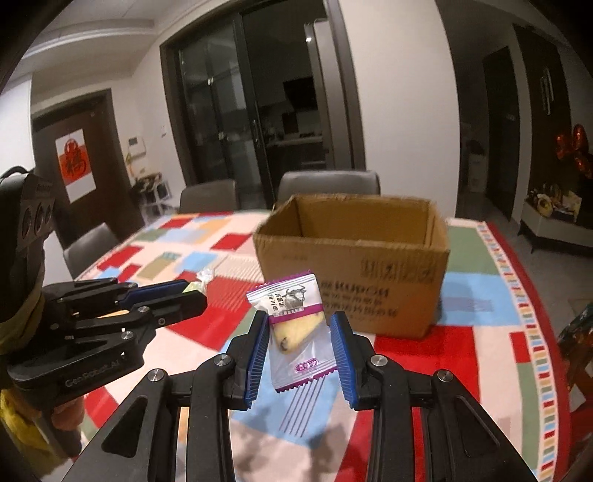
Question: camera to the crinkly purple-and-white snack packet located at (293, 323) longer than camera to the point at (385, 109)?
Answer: no

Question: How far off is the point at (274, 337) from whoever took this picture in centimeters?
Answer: 11.8 cm

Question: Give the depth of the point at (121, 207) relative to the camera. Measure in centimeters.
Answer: 170.5 cm

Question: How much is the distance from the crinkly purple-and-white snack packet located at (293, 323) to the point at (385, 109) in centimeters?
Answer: 135.8 cm

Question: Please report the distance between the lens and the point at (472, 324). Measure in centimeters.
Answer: 26.8 cm

